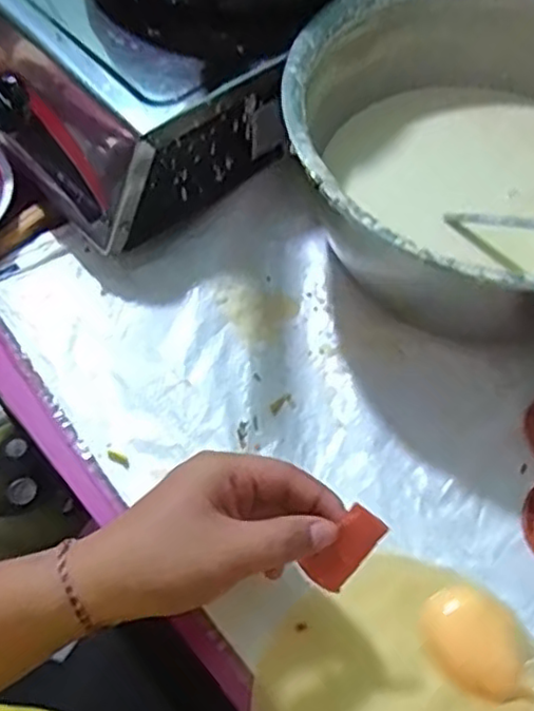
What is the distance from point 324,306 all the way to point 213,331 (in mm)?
89

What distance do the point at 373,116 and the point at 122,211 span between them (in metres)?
0.230

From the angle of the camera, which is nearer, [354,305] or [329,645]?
[329,645]

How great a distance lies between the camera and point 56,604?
12.86 inches

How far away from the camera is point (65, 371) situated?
1.632 ft

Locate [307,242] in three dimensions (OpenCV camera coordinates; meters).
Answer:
(0.033, -0.089, 0.564)

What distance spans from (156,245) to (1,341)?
13.5 cm

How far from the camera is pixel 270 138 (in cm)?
56.5

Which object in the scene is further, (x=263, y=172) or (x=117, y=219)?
(x=263, y=172)

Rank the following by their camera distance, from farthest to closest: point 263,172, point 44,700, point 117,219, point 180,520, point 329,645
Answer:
point 263,172 → point 117,219 → point 44,700 → point 329,645 → point 180,520

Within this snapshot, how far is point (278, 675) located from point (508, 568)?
158mm

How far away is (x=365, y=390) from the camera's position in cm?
49.7

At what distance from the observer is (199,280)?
53.3 cm

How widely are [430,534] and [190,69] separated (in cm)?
35.6

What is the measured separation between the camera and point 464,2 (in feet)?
1.870

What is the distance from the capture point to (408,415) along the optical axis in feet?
1.596

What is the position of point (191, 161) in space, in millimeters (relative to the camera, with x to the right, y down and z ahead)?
(-54, -139, 521)

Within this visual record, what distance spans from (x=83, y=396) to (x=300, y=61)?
0.273 metres

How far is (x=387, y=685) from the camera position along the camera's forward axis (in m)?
0.390

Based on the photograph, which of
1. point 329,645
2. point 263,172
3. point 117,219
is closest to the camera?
point 329,645

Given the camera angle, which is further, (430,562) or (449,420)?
(449,420)

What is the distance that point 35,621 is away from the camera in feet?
1.080

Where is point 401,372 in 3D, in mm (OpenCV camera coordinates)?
(98, 13, 505)
